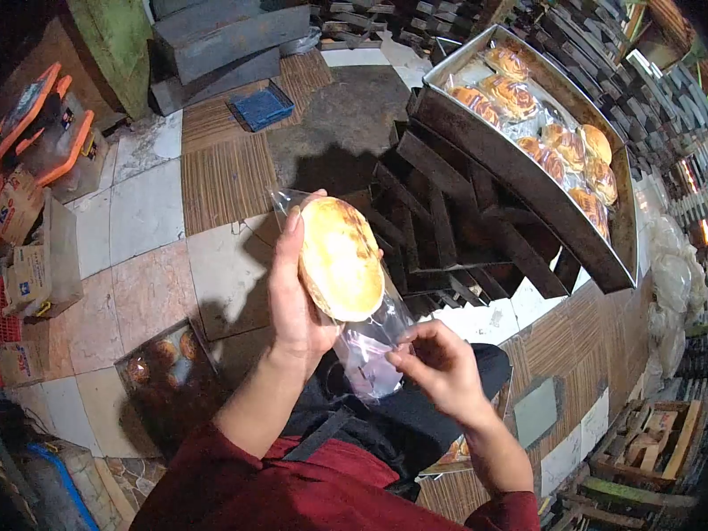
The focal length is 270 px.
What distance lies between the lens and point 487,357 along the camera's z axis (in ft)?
1.671

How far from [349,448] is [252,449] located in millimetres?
172

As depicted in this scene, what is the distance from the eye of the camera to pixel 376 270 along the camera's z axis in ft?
0.801

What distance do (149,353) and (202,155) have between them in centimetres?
80.2

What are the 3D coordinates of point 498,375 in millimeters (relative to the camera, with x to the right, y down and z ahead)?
(308, 234, 483)

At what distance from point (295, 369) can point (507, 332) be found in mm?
1044

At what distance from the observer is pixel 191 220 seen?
2.863 ft

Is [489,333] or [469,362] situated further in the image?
[489,333]

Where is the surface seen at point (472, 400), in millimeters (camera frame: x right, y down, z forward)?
(120, 135, 229)

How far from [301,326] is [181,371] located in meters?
0.804

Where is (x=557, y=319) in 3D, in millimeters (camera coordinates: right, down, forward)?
(996, 263, 1031)

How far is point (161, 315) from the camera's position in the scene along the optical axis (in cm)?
77.8

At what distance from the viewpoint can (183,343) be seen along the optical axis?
2.457 feet

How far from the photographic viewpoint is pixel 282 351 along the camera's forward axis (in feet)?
0.686

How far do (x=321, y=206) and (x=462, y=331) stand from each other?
942 millimetres

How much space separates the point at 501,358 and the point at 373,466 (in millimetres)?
359

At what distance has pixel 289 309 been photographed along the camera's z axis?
0.638 ft

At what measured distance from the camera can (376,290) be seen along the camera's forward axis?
0.771 feet

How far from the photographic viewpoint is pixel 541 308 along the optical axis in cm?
104.8
